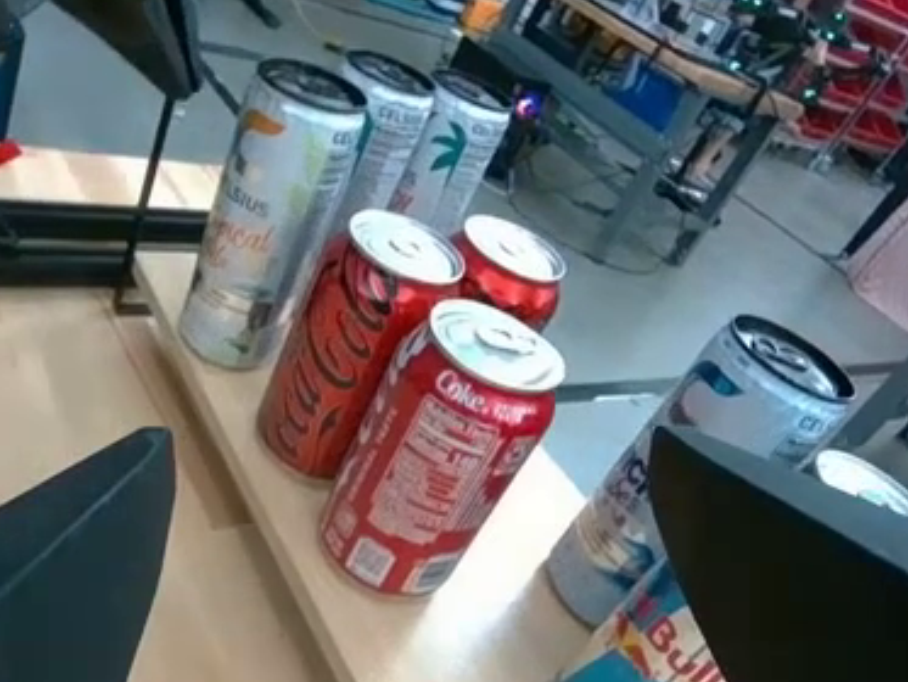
> Which sideways error, right or left from the camera's view, does the white can near (471, 115) have when the gripper is the reference?
right
> Which direction, right or left, would the white can near (471, 115) travel in this view if relocated to the gripper's other side?
left
